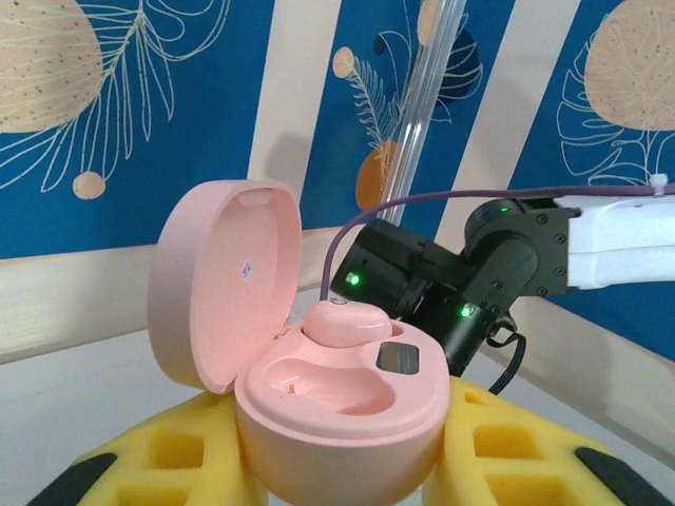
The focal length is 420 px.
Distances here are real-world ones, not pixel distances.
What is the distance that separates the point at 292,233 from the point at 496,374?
72.0 cm

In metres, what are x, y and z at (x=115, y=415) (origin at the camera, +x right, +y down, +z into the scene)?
(-0.251, 0.184, 0.463)

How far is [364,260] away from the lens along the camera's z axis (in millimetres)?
317

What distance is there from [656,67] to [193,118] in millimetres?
692

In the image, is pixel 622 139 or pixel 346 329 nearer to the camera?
pixel 346 329

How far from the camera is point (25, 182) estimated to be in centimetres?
45.7

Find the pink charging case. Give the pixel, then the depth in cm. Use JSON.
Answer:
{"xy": [338, 442], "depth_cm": 6.0}

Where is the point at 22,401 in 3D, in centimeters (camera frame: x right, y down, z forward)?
(-34.8, 16.4, 45.2)

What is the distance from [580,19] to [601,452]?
83.5 centimetres

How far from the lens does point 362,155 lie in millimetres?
842

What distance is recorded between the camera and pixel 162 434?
69 mm

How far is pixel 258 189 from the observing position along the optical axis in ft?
0.277

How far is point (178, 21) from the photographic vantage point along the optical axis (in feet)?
1.638

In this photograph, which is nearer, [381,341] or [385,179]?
[381,341]

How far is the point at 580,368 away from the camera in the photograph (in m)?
0.737

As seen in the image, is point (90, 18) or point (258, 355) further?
point (90, 18)

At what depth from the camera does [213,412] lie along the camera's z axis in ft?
0.241

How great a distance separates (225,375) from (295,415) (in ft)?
0.064
